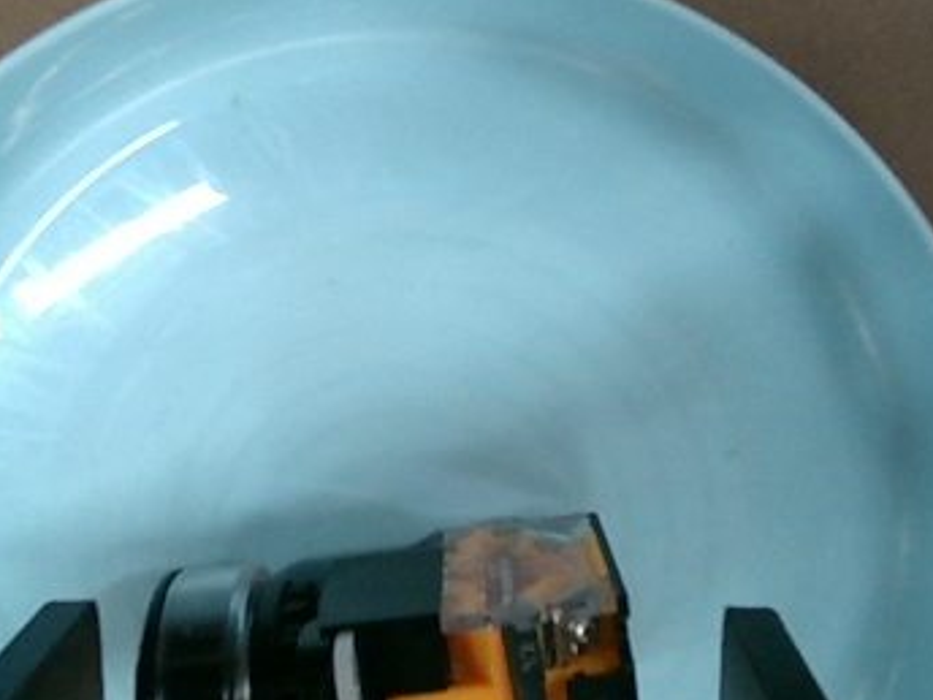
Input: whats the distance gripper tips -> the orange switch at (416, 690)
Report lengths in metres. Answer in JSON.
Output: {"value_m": 0.028}
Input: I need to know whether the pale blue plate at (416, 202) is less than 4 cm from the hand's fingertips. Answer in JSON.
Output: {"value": false}
